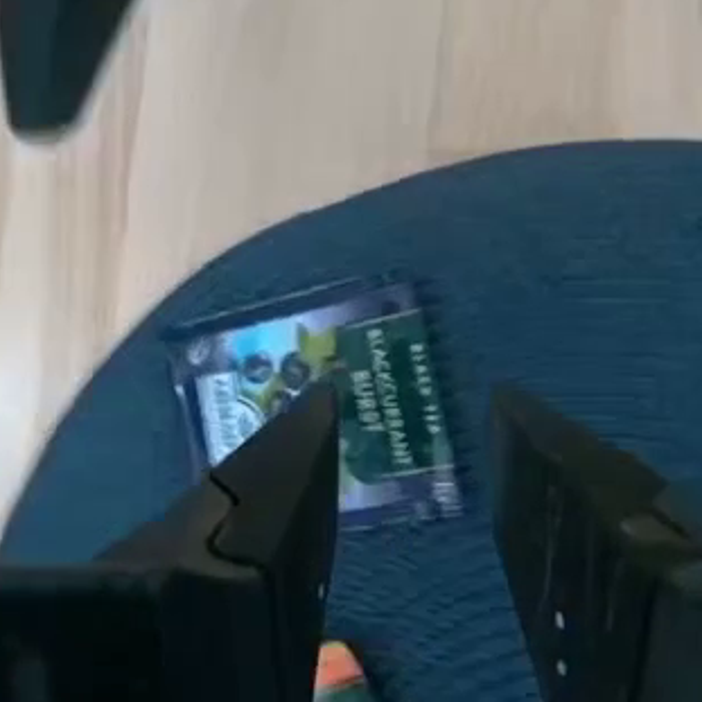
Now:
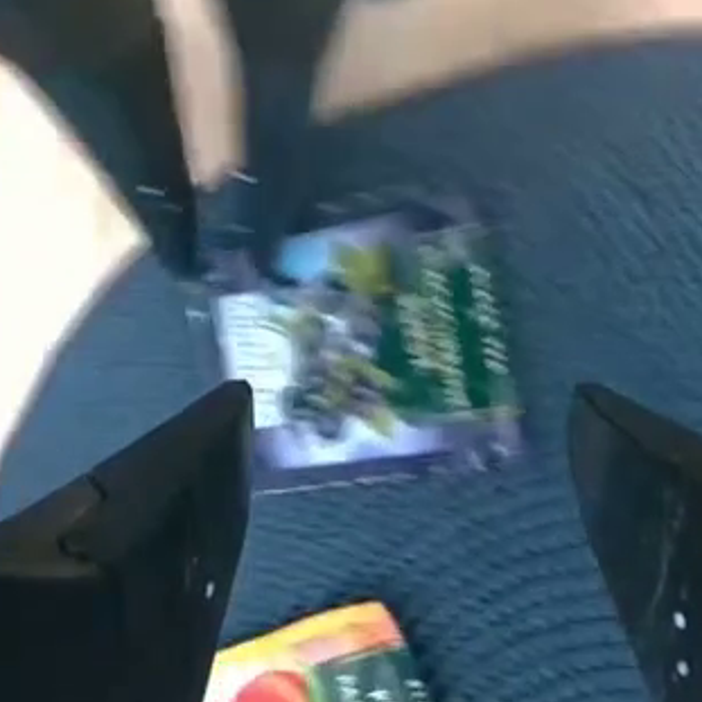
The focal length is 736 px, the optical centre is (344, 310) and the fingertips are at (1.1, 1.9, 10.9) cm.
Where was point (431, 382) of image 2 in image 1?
[383, 445]
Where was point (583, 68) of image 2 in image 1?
[498, 176]
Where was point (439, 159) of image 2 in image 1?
[384, 254]
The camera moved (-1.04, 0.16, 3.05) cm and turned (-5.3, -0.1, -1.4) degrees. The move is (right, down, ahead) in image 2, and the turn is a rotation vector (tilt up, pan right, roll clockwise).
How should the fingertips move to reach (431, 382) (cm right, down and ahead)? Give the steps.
Match in image 1: (383, 445)
Lens distortion: small
With the camera's turn undone = (383, 445) rotated by (5.3, 0.1, 1.4) degrees = (381, 377)
Parallax in x = 381 - 431 = -50 px
Pixels from centre = 381 - 344 = 37 px
Depth = (focal length * move right - pixels from centre * move ahead) / parallax = (736 * (-1.04) - 37 * 3.05) / (-50) = (-765.44 - 112.85) / (-50) = -878.29 / (-50) = 17.6 cm
Right of the camera = (x - centre x) * depth / focal length = (431 - 344) * 17.6 / 736 = 2.1 cm
Down from the camera = (y - centre y) * depth / focal length = (382 - 310) * 17.6 / 736 = 1.7 cm
Offset = (right, down, depth) - fingertips = (2.1, 1.7, 17.6) - (1.1, 1.9, 10.9) = (1.0, -0.2, 6.7) cm
Between the fingers? no
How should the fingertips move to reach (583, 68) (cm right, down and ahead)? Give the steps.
Match in image 1: (498, 176)
Lens distortion: small
With the camera's turn undone = (498, 176) rotated by (5.3, 0.1, 1.4) degrees = (507, 108)
Parallax in x = 507 - 583 = -76 px
Pixels from centre = 507 - 344 = 163 px
Depth = (focal length * move right - pixels from centre * move ahead) / parallax = (736 * (-1.04) - 163 * 3.05) / (-76) = (-765.44 - 497.15) / (-76) = -1262.59 / (-76) = 16.6 cm
Right of the camera = (x - centre x) * depth / focal length = (583 - 344) * 16.6 / 736 = 5.4 cm
Down from the camera = (y - centre y) * depth / focal length = (68 - 310) * 16.6 / 736 = -5.5 cm
Offset = (right, down, depth) - fingertips = (5.4, -5.5, 16.6) - (1.1, 1.9, 10.9) = (4.3, -7.4, 5.7) cm
Between the fingers? no
